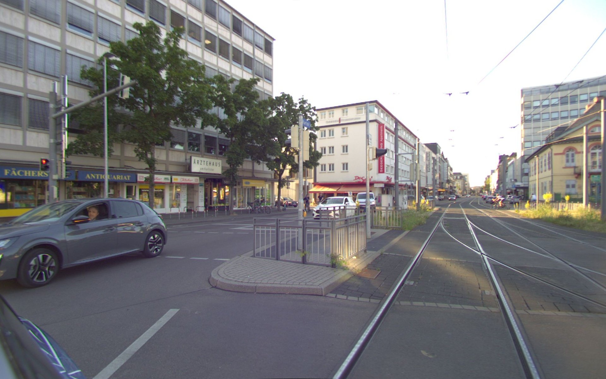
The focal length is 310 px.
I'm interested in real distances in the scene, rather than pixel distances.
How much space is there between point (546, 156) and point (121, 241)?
2376 inches

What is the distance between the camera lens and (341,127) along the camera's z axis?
51508mm

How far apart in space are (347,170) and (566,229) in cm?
3746

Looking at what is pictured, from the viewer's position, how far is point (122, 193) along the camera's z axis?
71.3 ft

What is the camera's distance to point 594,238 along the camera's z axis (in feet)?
37.9

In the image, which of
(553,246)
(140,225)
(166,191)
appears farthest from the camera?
(166,191)

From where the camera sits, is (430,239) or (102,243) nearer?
(102,243)

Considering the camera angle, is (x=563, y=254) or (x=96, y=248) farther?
(x=563, y=254)

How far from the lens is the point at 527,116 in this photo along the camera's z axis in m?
77.3

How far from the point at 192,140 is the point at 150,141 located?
40.0 ft

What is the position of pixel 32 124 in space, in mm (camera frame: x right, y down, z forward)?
(-14709, -3408, 17404)

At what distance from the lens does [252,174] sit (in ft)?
112

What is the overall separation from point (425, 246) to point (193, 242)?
302 inches

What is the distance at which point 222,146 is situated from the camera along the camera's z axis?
30.0 m

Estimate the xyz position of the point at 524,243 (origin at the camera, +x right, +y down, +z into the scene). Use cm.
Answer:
(739, 173, 1031)

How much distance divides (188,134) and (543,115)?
85154 mm

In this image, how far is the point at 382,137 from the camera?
48.8 metres

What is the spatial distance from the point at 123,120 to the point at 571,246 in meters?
21.6

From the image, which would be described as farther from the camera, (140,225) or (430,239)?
(430,239)

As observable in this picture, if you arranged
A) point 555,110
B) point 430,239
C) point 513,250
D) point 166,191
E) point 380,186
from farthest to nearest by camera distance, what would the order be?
point 555,110 > point 380,186 > point 166,191 > point 430,239 > point 513,250

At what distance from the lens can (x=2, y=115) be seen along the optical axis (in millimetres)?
16584

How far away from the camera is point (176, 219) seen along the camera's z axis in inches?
325

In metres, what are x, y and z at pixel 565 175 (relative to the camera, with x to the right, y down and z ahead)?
(36.86, -1.71, 43.48)
